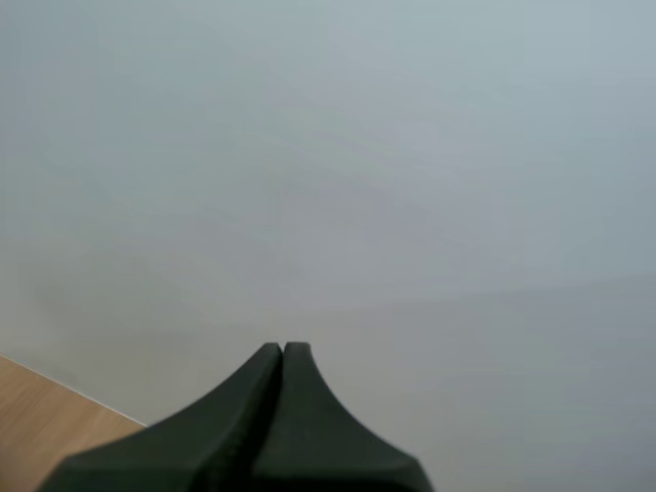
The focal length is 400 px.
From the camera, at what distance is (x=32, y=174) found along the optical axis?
0.385 meters

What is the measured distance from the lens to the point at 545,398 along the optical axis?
36.7cm

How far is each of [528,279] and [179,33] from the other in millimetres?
331

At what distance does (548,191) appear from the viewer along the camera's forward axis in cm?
28.8

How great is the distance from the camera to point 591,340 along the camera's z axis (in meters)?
0.333

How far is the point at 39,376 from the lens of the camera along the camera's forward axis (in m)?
0.525

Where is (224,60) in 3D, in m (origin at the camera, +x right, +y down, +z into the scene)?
(-0.079, -0.141, 0.294)

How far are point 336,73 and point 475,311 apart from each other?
22.5cm

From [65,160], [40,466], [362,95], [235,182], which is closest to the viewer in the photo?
[362,95]

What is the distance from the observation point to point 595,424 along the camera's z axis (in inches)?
14.50

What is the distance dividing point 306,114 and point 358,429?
26.9 cm

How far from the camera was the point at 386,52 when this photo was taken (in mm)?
269

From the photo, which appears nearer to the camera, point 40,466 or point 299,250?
point 299,250

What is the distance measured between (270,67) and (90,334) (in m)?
0.386

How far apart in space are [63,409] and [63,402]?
0.011 m

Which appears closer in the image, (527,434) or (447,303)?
(447,303)

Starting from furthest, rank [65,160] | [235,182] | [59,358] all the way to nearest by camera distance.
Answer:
[59,358] > [65,160] > [235,182]

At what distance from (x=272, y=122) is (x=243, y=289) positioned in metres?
0.165

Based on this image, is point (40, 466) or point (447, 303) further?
point (40, 466)

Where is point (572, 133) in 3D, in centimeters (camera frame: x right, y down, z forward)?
(16.4, -7.9, 26.7)

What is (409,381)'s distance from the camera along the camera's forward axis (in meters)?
0.392

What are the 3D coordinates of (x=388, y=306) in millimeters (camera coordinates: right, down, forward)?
(53, 52, 360)

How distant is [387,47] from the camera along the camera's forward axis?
26.7cm
